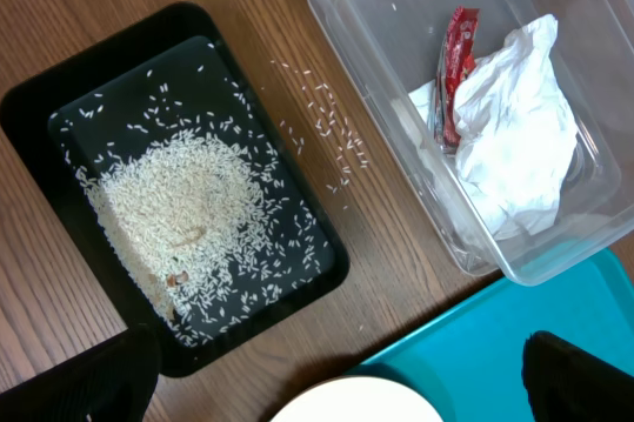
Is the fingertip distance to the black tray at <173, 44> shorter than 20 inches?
yes
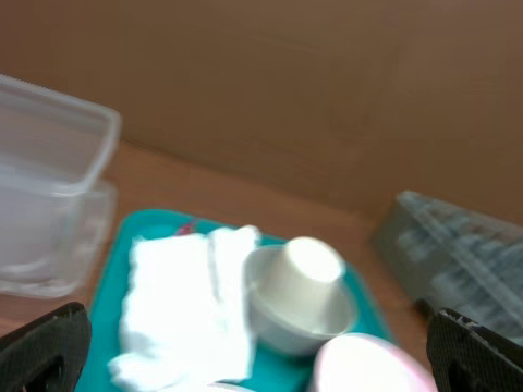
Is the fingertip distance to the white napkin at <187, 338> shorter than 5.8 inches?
no
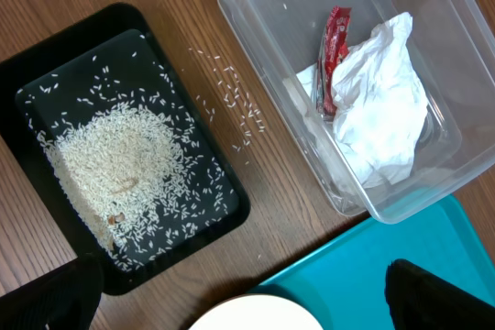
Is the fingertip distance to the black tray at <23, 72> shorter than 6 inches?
no
